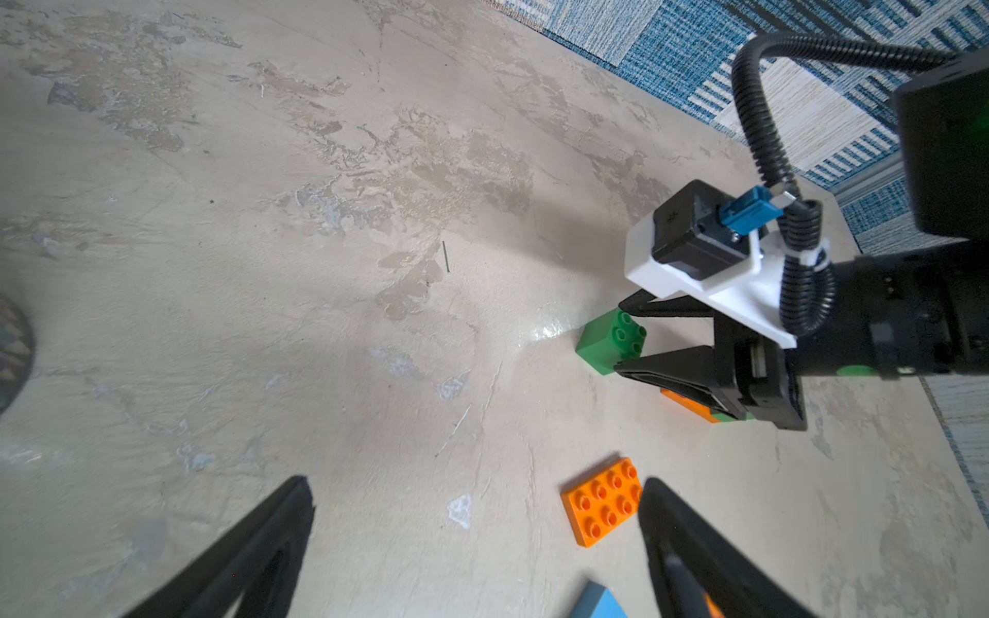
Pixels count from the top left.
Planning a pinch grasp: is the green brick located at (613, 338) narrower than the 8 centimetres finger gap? yes
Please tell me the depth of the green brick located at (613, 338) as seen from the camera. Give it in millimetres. The green brick located at (613, 338) sits about 261 millimetres away.
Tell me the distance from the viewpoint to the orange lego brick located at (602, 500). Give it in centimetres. 23.7 centimetres from the camera.
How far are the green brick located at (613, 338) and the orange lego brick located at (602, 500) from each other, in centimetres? They're about 10.6 centimetres apart.
